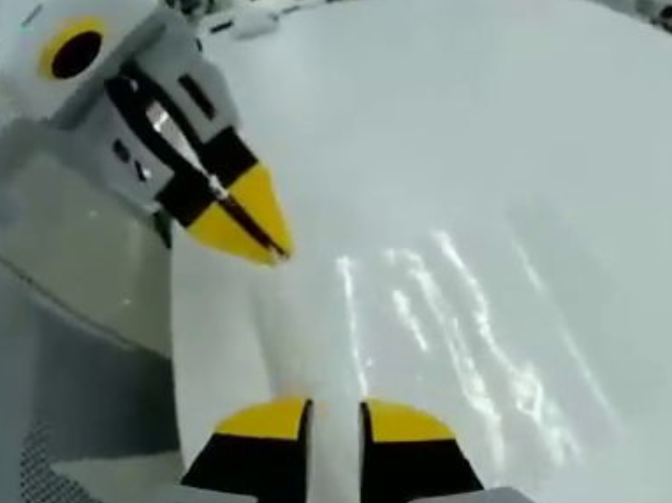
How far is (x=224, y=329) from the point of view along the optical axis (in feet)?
0.728

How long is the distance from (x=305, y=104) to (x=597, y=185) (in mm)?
331

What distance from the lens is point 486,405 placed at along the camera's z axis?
16.6 centimetres

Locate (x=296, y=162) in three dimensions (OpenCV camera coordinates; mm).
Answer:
(-36, -81, 334)

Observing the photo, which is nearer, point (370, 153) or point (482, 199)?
point (482, 199)

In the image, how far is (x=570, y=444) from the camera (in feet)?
0.457

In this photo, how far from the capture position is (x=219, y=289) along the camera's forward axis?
0.803ft

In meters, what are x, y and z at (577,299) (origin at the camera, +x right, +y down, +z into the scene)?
(0.147, 0.033, 0.192)

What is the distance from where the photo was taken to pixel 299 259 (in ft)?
0.829

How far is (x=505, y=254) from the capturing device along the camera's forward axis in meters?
0.227

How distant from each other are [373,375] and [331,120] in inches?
11.13

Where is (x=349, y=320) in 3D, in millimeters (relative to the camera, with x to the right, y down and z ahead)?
(8, 41, 215)

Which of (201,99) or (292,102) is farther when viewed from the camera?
(292,102)

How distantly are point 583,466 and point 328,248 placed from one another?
0.687ft

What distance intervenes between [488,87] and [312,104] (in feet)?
0.709

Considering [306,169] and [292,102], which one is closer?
[306,169]

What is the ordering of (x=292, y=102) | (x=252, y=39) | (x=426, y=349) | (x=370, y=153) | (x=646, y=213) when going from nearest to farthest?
(x=426, y=349) < (x=646, y=213) < (x=370, y=153) < (x=292, y=102) < (x=252, y=39)

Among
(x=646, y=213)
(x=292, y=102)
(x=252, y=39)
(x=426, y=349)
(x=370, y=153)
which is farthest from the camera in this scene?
(x=252, y=39)

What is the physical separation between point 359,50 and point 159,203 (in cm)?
49.8

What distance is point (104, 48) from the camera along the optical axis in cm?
10.7

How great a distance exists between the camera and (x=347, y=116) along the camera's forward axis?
1.247ft

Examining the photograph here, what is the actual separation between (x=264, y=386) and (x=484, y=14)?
0.814 metres

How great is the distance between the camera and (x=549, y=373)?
0.550ft
